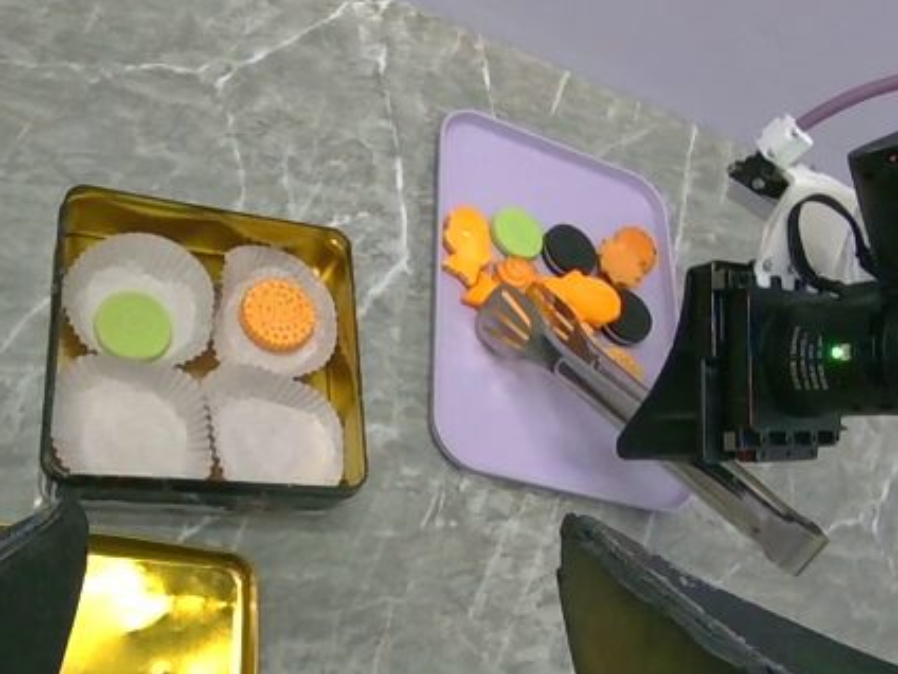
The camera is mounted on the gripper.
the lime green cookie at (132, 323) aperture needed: 4 centimetres
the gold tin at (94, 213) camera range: 46 centimetres
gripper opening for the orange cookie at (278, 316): 5 centimetres
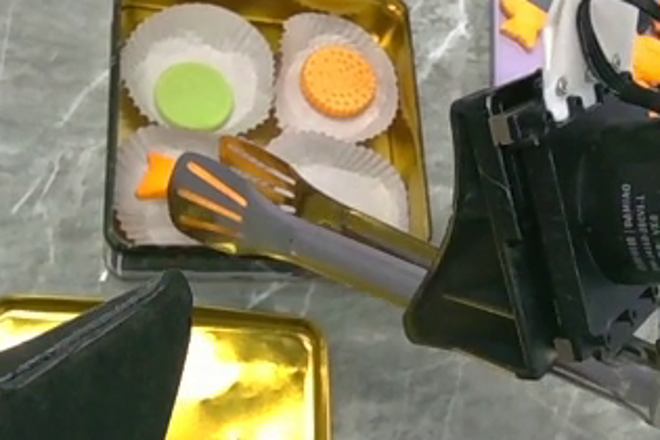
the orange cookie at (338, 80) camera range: 52 centimetres
